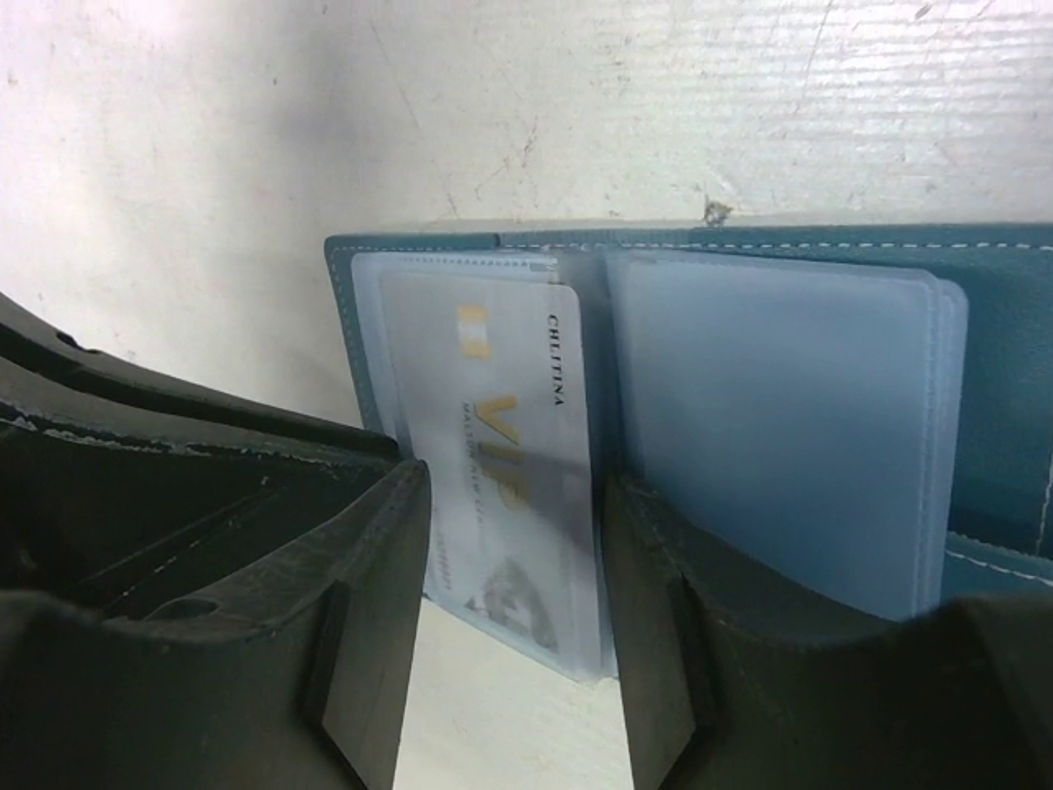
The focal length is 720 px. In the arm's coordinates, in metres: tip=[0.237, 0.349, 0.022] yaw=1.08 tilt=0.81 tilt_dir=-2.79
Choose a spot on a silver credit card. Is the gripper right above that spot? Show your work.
Silver credit card: at (482, 333)
Spot straight below the gripper: (522, 475)
Gap right in the image ≈ -0.010 m
Gap up in the image ≈ 0.030 m
Image right, in the arm's axes = (cos(yaw), sin(yaw)) = (cos(1.08), sin(1.08)) = (0.471, 0.882)
Image up, in the arm's axes = (-sin(yaw), cos(yaw)) = (-0.882, 0.471)
Move = gap right × image right + gap up × image up = -0.010 × (0.471, 0.882) + 0.030 × (-0.882, 0.471) = (-0.031, 0.005) m
Goal = tip + move = (0.237, 0.349) + (-0.031, 0.005) = (0.206, 0.354) m
Length of the move = √((-0.031)² + 0.005²) = 0.031 m
Lined up (within 0.02 m)? 0.031 ≥ 0.02, so no
